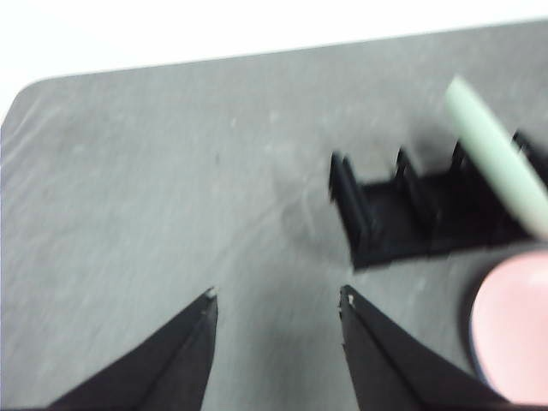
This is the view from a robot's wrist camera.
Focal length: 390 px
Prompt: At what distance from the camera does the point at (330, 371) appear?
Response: 14.6 inches.

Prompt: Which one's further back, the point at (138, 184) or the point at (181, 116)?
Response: The point at (181, 116).

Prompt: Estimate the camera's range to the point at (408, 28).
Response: 29.4 inches.

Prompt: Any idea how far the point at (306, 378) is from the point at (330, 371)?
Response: 0.9 inches.

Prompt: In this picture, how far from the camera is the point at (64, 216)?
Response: 20.0 inches.

